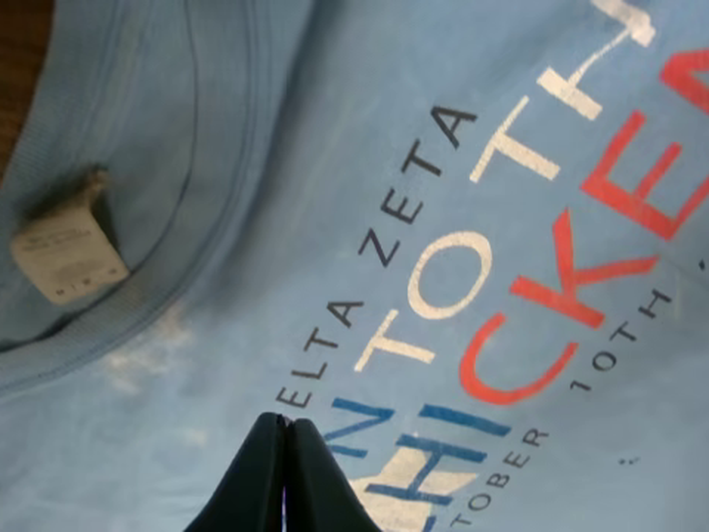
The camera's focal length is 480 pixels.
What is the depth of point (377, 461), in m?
0.234
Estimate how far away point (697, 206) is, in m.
0.187
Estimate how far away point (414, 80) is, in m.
0.145
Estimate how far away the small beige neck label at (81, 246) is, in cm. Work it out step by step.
Actual size ≈ 3.0 cm
Endpoints: (53, 210), (110, 284)
Size in the image = √((110 - 53)² + (284 - 210)²) = 93 px
Distance from the camera = focal length × actual size / size in the image = 480 × 3.0 / 93 = 15.5 cm
